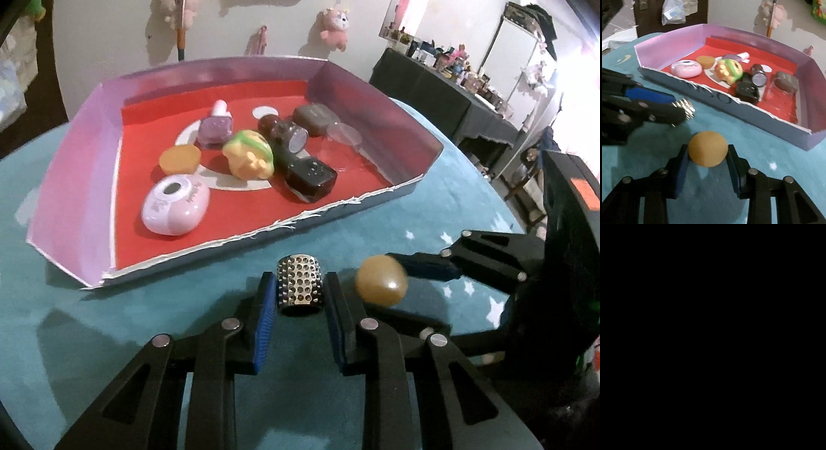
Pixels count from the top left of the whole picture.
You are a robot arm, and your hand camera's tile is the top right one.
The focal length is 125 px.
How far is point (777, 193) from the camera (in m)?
0.061
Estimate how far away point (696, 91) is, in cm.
15.6
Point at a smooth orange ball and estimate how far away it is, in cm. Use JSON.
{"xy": [708, 148], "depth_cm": 11.3}
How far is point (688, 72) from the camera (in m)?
0.191
